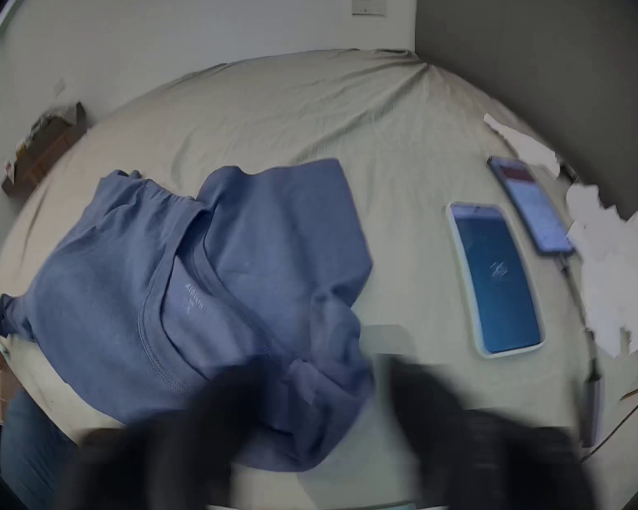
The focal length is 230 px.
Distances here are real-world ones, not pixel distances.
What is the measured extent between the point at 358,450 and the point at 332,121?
37.8cm

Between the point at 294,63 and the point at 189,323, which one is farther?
the point at 294,63

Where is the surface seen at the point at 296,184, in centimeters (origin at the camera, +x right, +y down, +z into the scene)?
(-2.3, -7.2, 22.9)

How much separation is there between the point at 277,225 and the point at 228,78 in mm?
662

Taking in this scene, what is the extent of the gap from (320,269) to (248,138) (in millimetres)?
231

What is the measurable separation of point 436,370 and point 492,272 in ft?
0.333

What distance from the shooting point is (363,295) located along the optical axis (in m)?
0.164

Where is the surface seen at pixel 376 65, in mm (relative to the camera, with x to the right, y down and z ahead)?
(178, -614, 575)

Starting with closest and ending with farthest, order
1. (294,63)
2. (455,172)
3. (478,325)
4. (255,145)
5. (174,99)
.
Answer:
(478,325) < (455,172) < (255,145) < (174,99) < (294,63)

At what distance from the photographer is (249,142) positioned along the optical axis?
0.282m

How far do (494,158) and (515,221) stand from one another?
0.132 m

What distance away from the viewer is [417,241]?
18.7 centimetres

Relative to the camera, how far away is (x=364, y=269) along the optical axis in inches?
6.82

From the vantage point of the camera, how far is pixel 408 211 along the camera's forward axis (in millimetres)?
206

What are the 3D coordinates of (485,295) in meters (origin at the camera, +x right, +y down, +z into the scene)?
(0.135, 0.033, 0.156)

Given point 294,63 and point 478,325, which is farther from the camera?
point 294,63

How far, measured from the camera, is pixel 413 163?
9.84 inches

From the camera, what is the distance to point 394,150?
26.4cm

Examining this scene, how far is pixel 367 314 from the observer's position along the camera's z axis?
0.511ft

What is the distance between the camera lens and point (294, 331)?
14.7 cm

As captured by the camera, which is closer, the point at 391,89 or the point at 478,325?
the point at 478,325

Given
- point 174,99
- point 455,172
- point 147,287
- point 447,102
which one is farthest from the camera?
point 174,99

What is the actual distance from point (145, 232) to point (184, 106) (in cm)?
42.4
